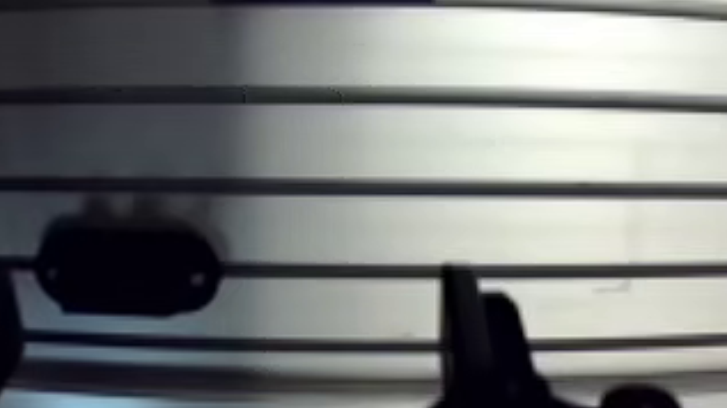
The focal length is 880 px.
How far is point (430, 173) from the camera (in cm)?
44.6
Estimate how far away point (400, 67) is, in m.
0.422
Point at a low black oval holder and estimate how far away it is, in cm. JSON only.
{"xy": [127, 267], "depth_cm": 45.4}
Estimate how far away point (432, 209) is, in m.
0.456
